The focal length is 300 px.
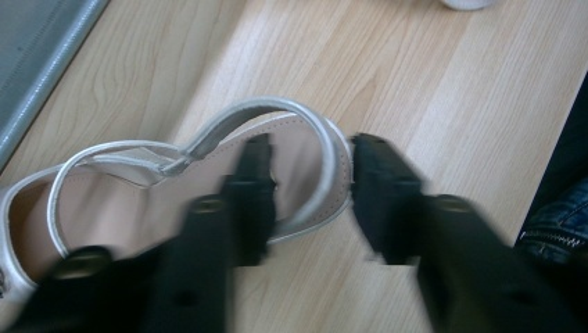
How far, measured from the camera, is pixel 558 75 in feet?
0.64

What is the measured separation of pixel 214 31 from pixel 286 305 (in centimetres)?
18.3

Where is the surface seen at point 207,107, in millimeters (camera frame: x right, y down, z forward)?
(-56, -38, 195)

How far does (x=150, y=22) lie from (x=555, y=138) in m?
0.28

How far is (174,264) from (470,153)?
0.19m

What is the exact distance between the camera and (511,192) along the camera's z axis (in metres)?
0.19

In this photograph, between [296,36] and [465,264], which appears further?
[296,36]

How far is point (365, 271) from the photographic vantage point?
183 millimetres

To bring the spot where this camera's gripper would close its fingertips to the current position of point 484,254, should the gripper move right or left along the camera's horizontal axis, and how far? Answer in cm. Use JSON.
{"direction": "right", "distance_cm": 3.4}

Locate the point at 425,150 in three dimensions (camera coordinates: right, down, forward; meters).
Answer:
(0.083, -0.010, 0.191)

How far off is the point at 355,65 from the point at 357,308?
0.15m

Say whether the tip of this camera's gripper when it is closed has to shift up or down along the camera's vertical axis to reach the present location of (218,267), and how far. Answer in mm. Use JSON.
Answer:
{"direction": "down", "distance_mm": 24}

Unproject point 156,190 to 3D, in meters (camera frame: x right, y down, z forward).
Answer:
(-0.087, 0.015, 0.189)

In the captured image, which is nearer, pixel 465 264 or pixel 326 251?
pixel 465 264

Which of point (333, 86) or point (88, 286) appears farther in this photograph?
point (333, 86)

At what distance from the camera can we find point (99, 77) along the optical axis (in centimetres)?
19.8

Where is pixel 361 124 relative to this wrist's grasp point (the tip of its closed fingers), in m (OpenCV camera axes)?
(0.038, -0.023, 0.085)

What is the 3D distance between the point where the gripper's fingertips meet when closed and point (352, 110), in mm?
98

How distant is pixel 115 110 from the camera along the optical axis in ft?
0.64

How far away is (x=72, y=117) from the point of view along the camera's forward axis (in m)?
0.20

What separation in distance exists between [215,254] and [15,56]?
237 millimetres

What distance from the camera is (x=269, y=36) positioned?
0.657ft

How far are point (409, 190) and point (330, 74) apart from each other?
136 millimetres

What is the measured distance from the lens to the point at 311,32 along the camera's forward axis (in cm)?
20.0

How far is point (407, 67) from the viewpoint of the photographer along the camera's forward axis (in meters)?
0.20
